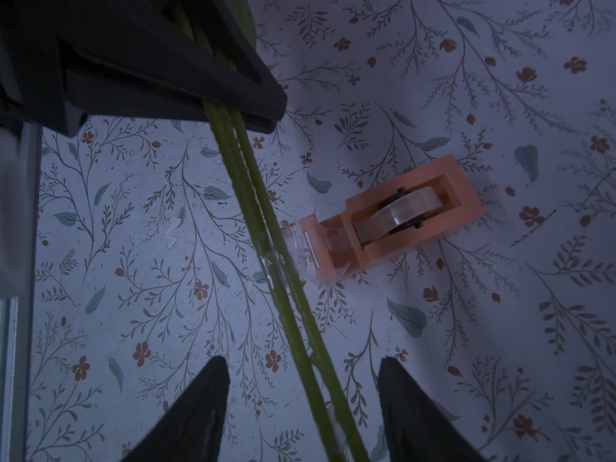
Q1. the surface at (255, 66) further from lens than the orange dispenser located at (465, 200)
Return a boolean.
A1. false

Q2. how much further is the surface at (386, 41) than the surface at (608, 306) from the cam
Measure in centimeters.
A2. 8.0cm

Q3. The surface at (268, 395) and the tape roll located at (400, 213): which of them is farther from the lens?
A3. the surface at (268, 395)

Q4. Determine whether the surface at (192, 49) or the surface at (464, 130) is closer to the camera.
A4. the surface at (192, 49)

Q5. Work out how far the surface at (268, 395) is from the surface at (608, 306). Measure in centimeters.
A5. 26.3cm

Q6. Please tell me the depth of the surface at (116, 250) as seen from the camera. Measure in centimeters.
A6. 26.5cm

